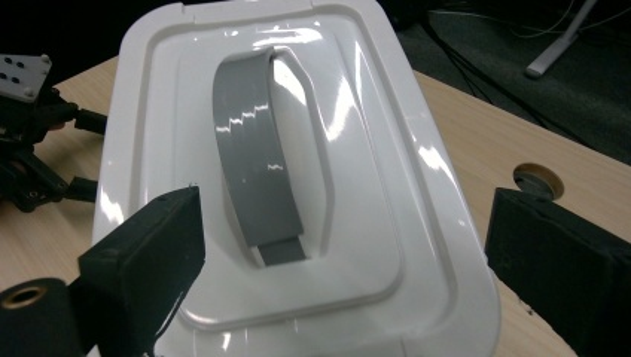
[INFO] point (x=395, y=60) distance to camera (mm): 209
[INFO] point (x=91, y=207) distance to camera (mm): 313
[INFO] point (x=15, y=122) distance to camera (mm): 253
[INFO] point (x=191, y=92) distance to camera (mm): 211
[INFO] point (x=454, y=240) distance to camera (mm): 154
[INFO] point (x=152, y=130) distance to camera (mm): 198
